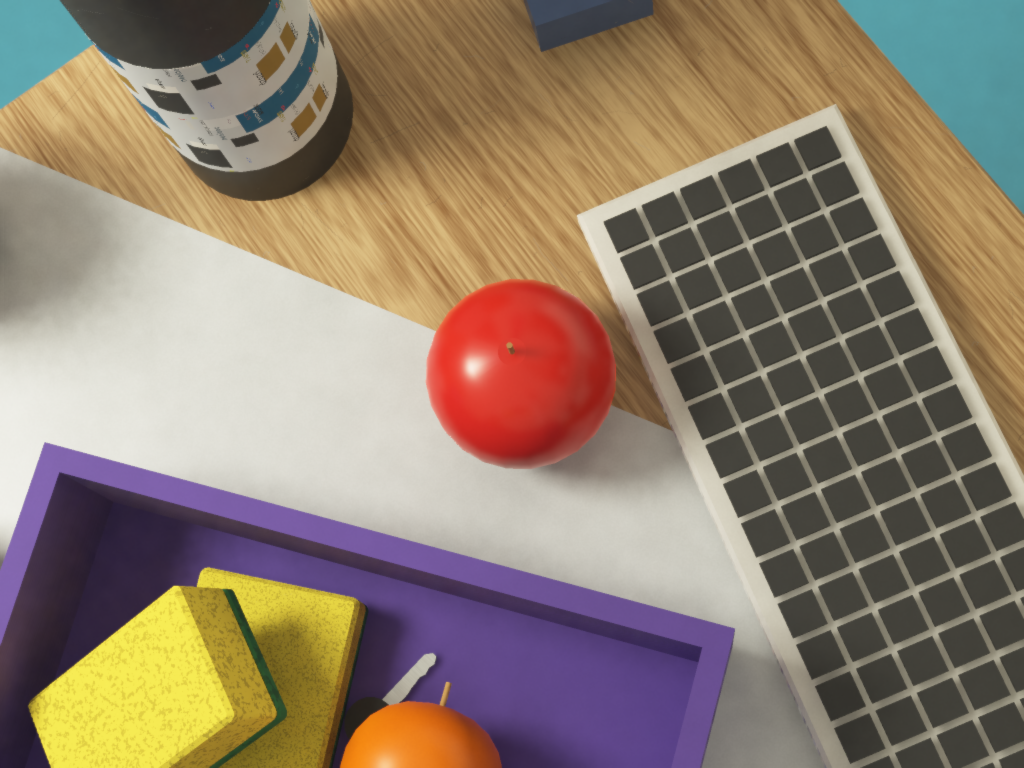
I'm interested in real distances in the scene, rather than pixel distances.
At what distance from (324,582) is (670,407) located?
0.174 meters

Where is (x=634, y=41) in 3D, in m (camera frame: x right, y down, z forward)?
(0.059, -0.164, 0.861)

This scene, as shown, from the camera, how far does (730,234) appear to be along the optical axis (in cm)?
81.5

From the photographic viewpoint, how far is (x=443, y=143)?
0.859m

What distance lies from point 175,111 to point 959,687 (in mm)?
410

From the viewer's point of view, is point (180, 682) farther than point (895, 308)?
No

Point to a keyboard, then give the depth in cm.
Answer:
(833, 443), 78.7 cm

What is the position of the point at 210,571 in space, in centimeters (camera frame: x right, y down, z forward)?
(-13.3, 8.2, 79.2)

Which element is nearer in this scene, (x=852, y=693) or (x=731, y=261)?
(x=852, y=693)

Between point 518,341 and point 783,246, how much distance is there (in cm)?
14.1

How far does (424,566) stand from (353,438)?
0.112 metres

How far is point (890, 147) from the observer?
83.6 centimetres

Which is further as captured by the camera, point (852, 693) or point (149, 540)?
point (149, 540)

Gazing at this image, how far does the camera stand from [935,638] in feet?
2.512

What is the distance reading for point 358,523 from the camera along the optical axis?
0.818 metres

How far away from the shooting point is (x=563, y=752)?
78.1cm

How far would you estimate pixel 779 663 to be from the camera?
2.533ft

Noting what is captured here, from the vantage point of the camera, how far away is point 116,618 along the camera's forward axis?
81.6cm
